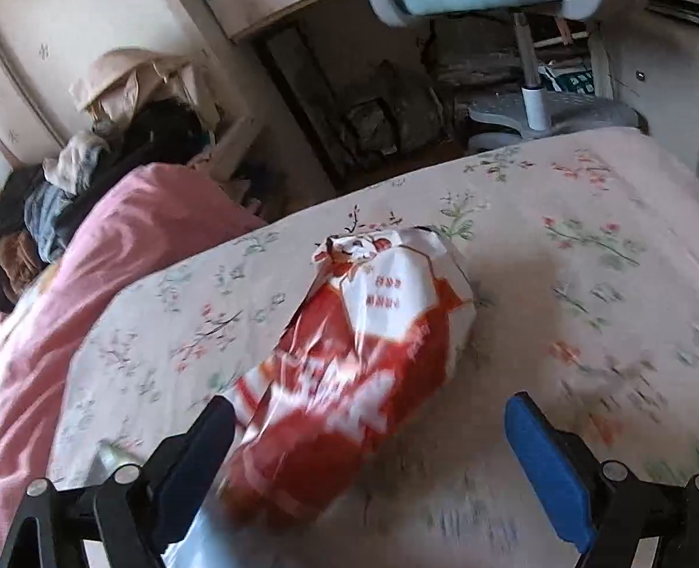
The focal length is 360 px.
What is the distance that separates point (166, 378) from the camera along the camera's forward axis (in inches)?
8.08

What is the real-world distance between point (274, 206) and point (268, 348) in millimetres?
711

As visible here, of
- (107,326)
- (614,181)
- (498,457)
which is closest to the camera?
(498,457)

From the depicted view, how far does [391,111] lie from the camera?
38.80 inches

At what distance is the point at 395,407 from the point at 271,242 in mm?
163

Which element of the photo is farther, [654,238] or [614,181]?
[614,181]

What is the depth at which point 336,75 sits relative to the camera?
117.2 cm

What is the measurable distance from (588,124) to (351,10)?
2.879ft

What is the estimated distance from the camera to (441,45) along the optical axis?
93.1 centimetres

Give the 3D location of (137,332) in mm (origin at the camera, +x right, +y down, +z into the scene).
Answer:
(-171, 37, 252)

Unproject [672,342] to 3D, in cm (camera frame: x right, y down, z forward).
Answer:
(12.2, 2.0, 9.3)

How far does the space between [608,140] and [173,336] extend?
12.55 inches

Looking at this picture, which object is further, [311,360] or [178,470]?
[311,360]

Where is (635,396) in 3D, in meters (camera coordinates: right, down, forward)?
(0.099, 0.038, 0.091)

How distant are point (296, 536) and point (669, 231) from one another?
0.213 metres

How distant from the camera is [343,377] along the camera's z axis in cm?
12.1

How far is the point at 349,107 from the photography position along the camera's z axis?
40.73 inches

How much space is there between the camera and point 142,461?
6.70 inches

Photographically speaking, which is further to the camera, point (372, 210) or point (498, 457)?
point (372, 210)

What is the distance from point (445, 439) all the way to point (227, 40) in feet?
2.976

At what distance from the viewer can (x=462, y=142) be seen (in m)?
0.980

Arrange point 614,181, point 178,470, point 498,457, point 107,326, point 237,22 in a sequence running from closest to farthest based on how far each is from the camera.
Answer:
point 178,470
point 498,457
point 614,181
point 107,326
point 237,22

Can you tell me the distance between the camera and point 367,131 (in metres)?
1.032
